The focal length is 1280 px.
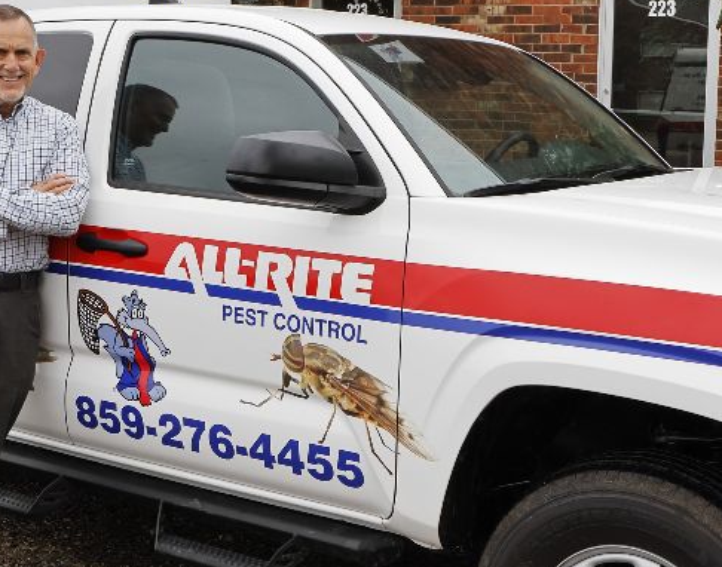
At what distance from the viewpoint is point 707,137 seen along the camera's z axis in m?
8.71

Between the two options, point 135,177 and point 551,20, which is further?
point 551,20

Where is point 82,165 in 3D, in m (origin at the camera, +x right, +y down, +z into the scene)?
(-0.84, -0.36, 3.86)

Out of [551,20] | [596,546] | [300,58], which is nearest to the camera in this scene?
[596,546]

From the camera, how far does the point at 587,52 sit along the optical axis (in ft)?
29.4

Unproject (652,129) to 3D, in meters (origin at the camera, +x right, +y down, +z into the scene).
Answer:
(2.03, -1.07, 8.99)

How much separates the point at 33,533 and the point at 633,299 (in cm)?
287

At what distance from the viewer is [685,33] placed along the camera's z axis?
8776 mm

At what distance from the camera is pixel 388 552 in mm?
3501

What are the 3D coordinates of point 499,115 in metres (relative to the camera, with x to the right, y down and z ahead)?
(0.42, -0.51, 3.92)

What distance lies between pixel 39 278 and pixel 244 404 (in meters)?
0.83

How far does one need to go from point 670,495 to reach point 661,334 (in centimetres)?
38

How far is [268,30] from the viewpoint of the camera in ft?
12.4

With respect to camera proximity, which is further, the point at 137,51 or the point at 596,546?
the point at 137,51

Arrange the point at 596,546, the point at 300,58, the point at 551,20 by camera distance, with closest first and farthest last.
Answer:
the point at 596,546, the point at 300,58, the point at 551,20

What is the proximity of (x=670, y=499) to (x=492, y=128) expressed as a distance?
4.14 feet

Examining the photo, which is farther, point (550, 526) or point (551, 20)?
point (551, 20)

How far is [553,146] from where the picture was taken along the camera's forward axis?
3974mm

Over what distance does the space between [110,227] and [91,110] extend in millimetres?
427

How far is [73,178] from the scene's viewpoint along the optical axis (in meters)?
3.79

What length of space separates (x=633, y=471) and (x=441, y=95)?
127 cm

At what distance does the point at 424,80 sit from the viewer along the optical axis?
380 cm

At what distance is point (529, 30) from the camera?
30.0 feet
